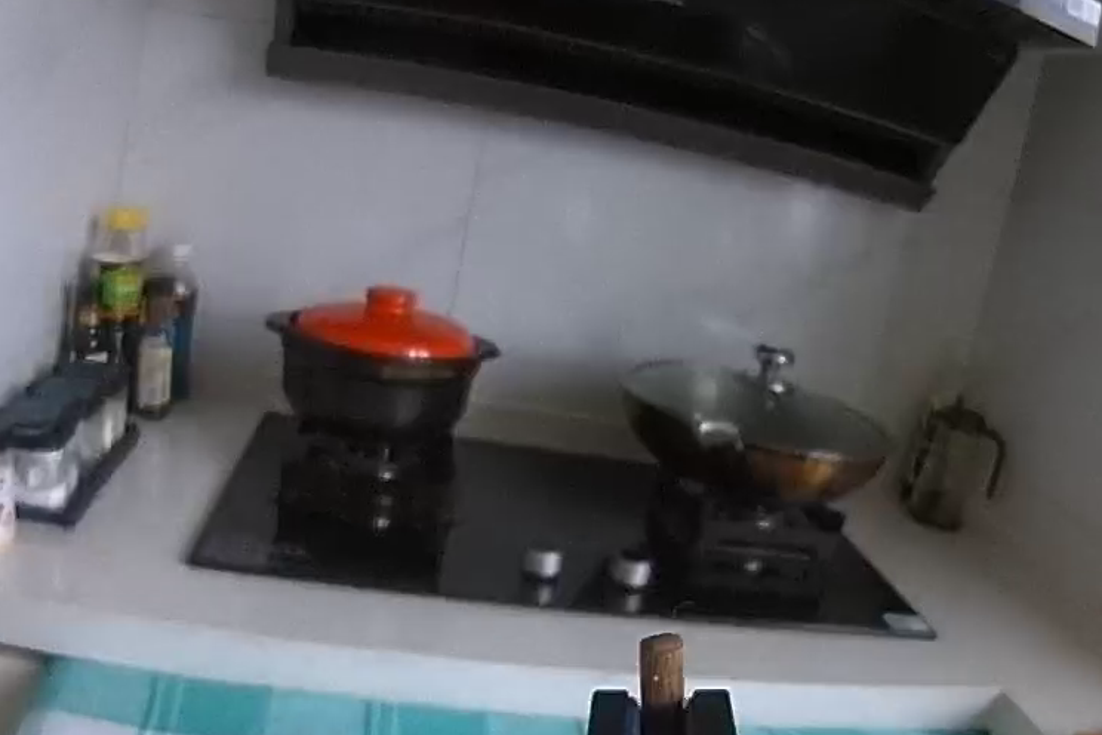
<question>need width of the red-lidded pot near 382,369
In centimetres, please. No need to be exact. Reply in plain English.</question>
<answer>Measured across, the red-lidded pot near 382,369 comes to 22cm.</answer>
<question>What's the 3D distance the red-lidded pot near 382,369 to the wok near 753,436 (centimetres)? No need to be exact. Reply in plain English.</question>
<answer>The wok near 753,436 lies at a distance from the red-lidded pot near 382,369 of about 37cm.</answer>
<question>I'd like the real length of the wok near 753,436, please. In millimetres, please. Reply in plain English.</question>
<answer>A ruler laid along the wok near 753,436 would read about 300mm.</answer>
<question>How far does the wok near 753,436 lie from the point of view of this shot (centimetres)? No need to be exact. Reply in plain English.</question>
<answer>The wok near 753,436 sits 92cm from the camera.</answer>
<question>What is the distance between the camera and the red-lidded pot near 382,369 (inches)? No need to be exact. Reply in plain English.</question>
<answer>Along the camera's viewing axis, the red-lidded pot near 382,369 is 34in out.</answer>
